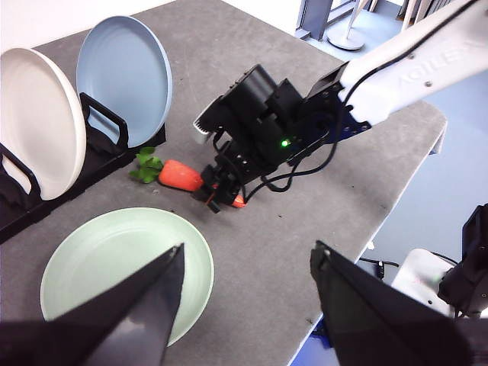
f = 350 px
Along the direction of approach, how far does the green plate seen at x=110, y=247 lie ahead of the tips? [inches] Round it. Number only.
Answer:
11
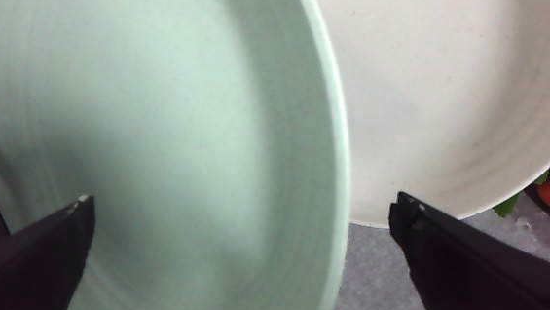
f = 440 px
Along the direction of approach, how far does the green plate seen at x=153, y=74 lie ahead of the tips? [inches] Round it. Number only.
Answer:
2
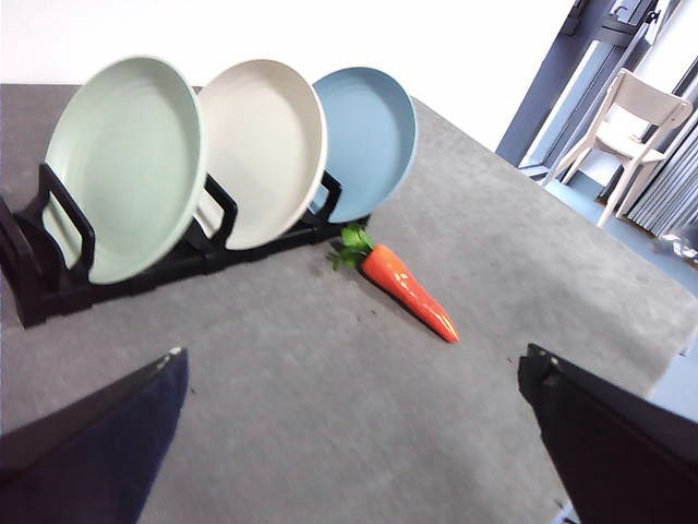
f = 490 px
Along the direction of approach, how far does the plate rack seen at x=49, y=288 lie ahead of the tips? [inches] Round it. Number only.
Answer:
11
